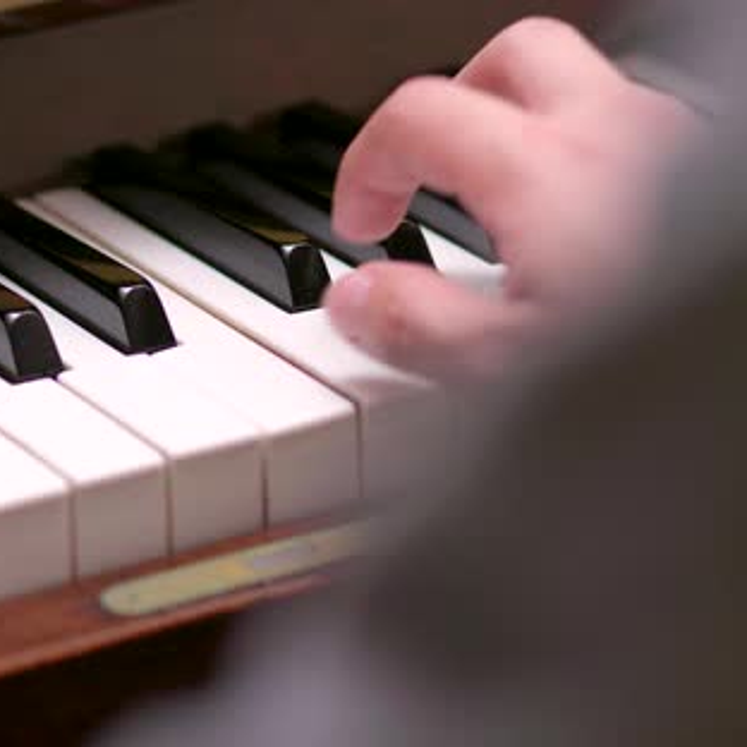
In camera coordinates, the brass plate near column 233, row 573 has a depth of 89.9cm.
Looking through the camera, the white piano key near column 286, row 333 is about 97.1cm away.
The depth of the black piano key near column 293, row 192 is 106.8cm.
